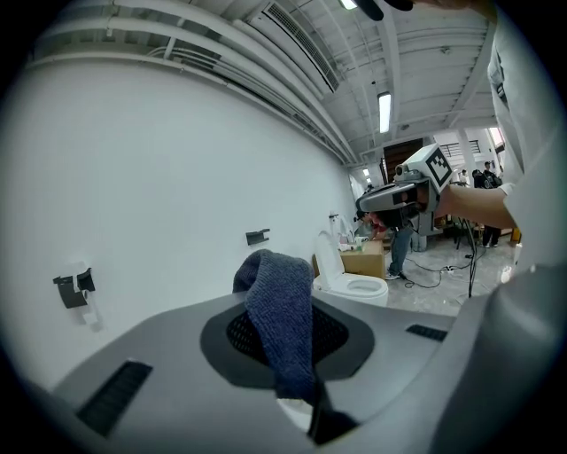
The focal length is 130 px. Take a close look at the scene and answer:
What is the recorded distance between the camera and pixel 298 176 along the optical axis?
1.65 metres

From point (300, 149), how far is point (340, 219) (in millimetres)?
1606

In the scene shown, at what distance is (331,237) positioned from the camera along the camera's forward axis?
4.548 ft

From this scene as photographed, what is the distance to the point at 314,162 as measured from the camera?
2.11 m

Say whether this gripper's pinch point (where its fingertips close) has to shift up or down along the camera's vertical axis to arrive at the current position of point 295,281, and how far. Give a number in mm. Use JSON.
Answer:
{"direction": "up", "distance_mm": 18}

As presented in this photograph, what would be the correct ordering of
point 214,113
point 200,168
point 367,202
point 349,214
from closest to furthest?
1. point 367,202
2. point 200,168
3. point 214,113
4. point 349,214

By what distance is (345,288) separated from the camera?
3.526ft

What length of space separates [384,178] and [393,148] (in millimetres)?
1271

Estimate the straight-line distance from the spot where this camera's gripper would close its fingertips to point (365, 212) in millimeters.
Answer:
207

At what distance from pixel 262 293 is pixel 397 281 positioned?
7.457 ft

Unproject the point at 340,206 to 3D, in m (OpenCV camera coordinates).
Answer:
(1.329, -0.420, 2.899)

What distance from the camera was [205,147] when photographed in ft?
2.54

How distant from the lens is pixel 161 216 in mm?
559

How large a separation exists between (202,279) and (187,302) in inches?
6.26

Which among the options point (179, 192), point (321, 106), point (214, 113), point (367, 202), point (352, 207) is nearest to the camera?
point (367, 202)

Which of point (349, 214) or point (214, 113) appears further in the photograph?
point (349, 214)

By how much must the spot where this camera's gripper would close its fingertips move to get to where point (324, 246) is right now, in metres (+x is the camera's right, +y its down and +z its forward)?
(0.420, 0.176, 1.203)

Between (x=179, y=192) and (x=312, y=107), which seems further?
(x=312, y=107)

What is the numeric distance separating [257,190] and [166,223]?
0.72 meters

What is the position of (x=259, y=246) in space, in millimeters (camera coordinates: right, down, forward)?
(-187, 173, 1049)

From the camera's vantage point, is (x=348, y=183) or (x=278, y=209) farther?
(x=348, y=183)

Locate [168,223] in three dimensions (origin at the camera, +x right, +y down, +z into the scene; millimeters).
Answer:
(-607, -8, 586)

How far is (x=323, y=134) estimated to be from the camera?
2.18m

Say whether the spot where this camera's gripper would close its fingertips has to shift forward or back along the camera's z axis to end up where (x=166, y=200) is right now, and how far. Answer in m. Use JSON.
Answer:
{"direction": "forward", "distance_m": 0.476}

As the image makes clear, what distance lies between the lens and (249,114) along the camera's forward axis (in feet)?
3.67

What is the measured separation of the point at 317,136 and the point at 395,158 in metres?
3.00

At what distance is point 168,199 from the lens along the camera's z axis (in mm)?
594
